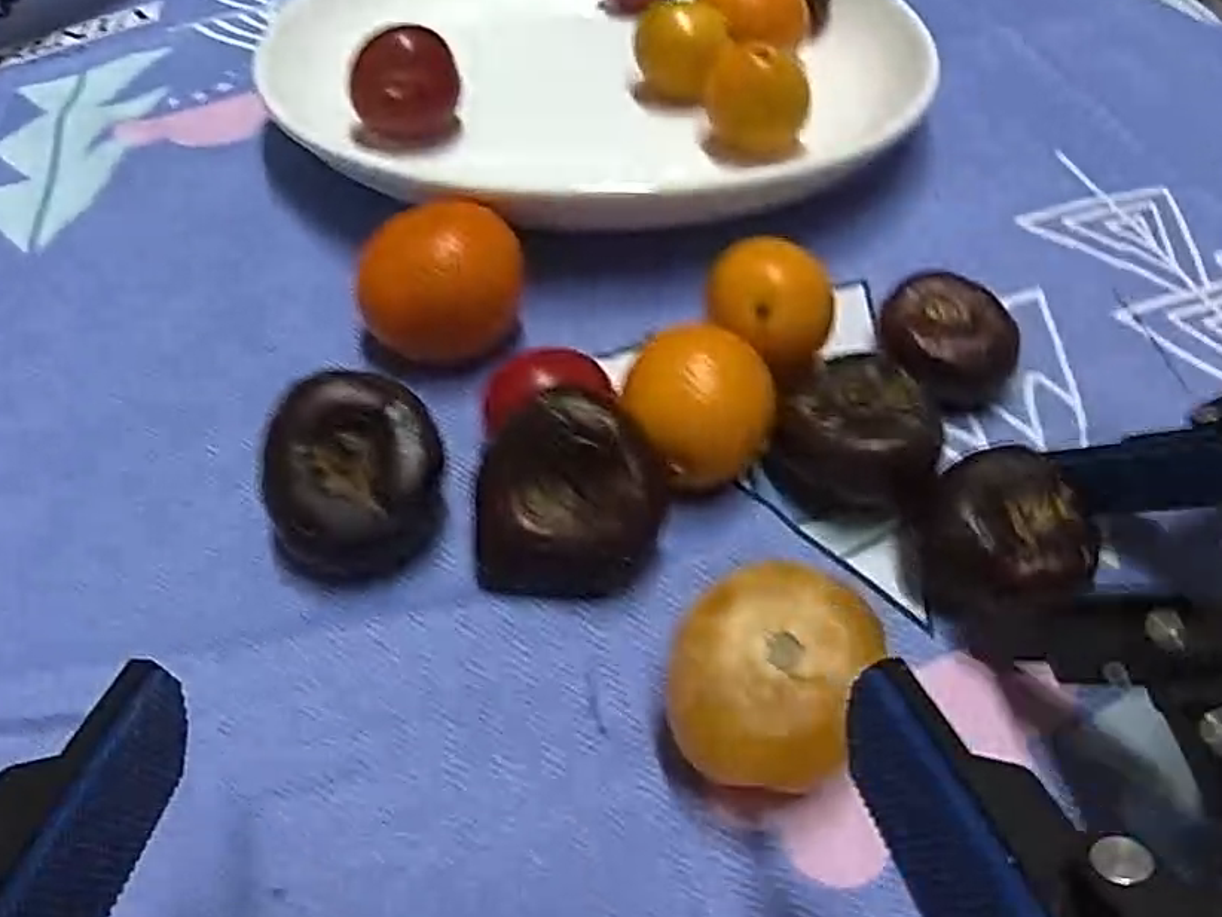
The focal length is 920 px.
(1) Ignore everything else; how wide is the dark fruit at pixel (348, 448) in metres? Round it. Reply in plain English.
Solution: Measured across, the dark fruit at pixel (348, 448) comes to 0.04 meters.
(2) Of the two, the white plate at pixel (555, 146) and the orange fruit at pixel (769, 648), which is closest to the camera? Reply in plain English.
Solution: When the white plate at pixel (555, 146) and the orange fruit at pixel (769, 648) are compared by distance to the camera, the closer is the orange fruit.
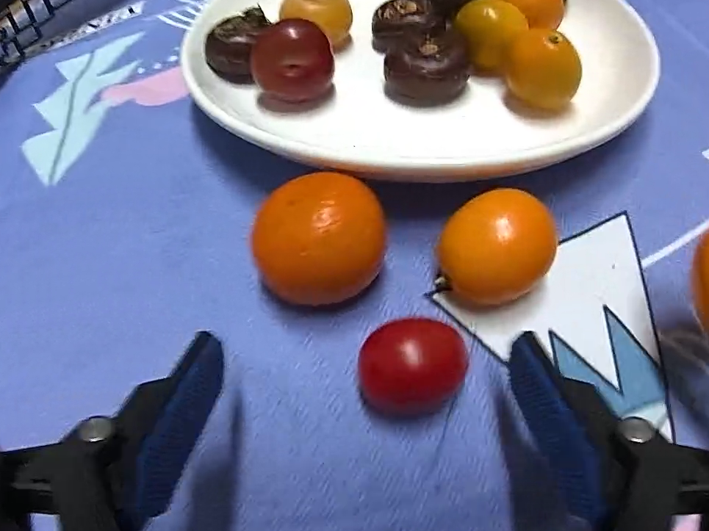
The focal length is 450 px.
(3) Ignore everything else; how wide is the orange at pixel (319, 232) in metres? Round it. Reply in plain English.
Solution: Measured across, the orange at pixel (319, 232) comes to 0.04 meters.
(4) Of the two, the white plate at pixel (474, 136) and the orange at pixel (319, 232), which is closest to the camera? Reply in plain English.
Solution: When the white plate at pixel (474, 136) and the orange at pixel (319, 232) are compared by distance to the camera, the closer is the orange.
